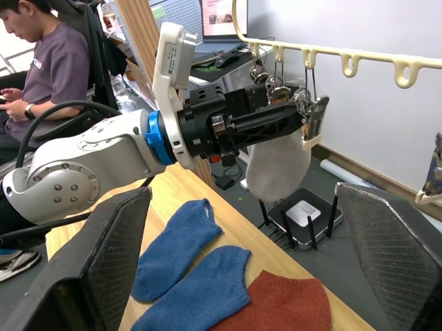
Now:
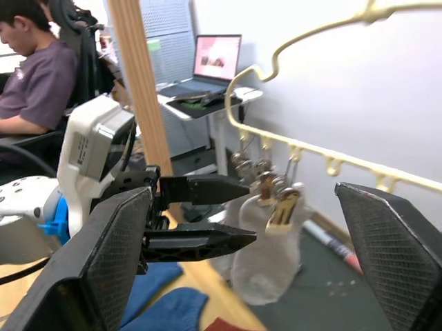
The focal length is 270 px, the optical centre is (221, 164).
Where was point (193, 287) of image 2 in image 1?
[233, 245]
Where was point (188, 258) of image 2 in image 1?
moved
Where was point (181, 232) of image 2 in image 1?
moved
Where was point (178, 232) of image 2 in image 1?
moved
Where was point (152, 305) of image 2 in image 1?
[196, 265]
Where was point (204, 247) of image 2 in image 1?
moved
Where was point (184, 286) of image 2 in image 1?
[224, 244]
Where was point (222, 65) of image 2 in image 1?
[231, 20]
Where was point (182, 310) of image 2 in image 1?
[225, 267]
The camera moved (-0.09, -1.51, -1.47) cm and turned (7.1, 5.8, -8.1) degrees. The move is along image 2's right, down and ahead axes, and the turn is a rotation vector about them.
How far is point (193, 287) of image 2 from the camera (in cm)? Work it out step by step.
In image 1: (233, 245)
Lens distortion: small
Corrected for the turn = (233, 245) rotated by (-7.1, -5.8, 8.1) degrees = (191, 282)
Disparity in y = 282 - 287 = -5 px, too small to triangulate
Estimated depth ≈ 37.2 cm
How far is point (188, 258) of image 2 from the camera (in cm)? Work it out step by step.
In image 1: it moved, so can't triangulate
Estimated depth ≈ 15.9 cm
